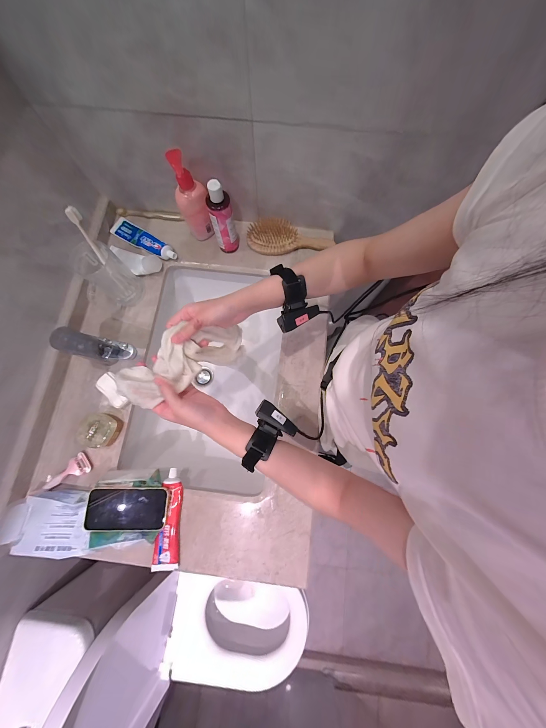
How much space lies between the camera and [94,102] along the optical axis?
1.339ft

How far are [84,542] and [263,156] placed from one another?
0.809 meters

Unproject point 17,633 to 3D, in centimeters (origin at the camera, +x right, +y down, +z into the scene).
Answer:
(-55.9, 58.9, 51.0)

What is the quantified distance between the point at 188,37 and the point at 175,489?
0.719 meters

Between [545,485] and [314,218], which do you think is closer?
[545,485]

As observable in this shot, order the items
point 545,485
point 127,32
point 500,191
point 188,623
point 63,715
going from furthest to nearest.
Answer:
point 188,623, point 63,715, point 127,32, point 500,191, point 545,485

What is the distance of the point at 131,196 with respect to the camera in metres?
0.593

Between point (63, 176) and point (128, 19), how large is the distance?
0.310 m

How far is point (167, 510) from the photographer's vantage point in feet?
1.511

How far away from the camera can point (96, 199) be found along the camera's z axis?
0.573 meters

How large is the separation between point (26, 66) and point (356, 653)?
7.290 ft

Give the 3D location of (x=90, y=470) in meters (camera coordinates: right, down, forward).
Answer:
(-0.379, 0.222, 0.486)

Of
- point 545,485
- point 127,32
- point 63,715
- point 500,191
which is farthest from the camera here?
point 63,715

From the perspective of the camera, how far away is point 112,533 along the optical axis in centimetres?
43.2

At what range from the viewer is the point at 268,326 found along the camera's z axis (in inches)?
26.45

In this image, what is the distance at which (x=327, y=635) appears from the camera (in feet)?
3.795

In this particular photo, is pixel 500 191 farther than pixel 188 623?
No

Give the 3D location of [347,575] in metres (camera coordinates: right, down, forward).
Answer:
(0.420, 1.182, 1.309)

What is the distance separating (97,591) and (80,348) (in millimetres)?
642

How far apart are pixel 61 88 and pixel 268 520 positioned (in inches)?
33.53

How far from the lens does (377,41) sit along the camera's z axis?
0.317 meters

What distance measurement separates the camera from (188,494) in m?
0.479

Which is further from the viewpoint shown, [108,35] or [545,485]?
[108,35]
